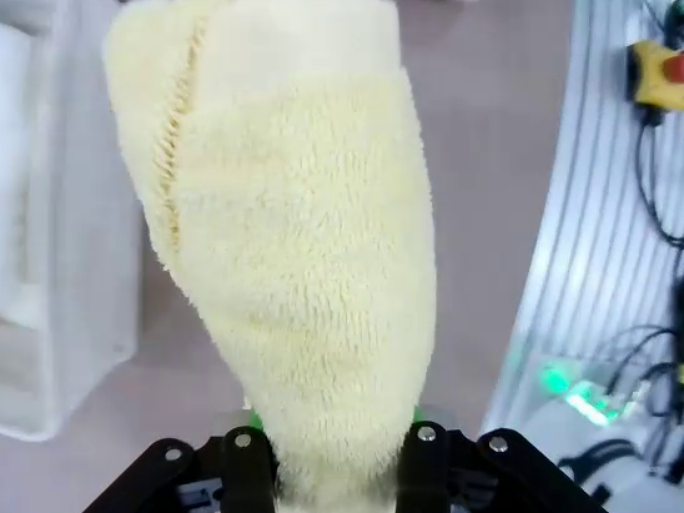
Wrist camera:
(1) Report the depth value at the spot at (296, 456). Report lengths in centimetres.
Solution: 10.5
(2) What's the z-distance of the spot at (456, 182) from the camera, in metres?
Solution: 0.345
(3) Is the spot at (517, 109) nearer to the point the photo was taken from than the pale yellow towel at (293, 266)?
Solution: No.
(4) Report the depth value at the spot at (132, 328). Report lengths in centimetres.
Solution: 34.1
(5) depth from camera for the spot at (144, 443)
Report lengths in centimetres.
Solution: 36.8
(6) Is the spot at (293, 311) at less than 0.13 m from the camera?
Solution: Yes.
